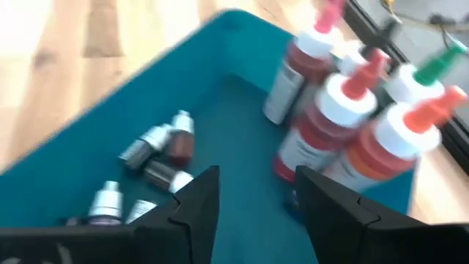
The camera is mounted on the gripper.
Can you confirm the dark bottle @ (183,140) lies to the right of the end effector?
no

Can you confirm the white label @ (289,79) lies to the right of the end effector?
yes

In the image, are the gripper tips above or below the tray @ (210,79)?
In the image, the gripper tips are below the tray @ (210,79).

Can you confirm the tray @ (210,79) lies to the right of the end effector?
no

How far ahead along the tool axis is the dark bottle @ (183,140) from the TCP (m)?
Roughly 0.081m ahead of the tips.

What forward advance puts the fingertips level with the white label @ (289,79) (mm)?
The white label @ (289,79) is 94mm ahead.

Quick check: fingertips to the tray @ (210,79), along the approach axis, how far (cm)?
14.9cm in the pointing direction.

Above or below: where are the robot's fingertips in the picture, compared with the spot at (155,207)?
The robot's fingertips appear above the spot at (155,207) in the picture.

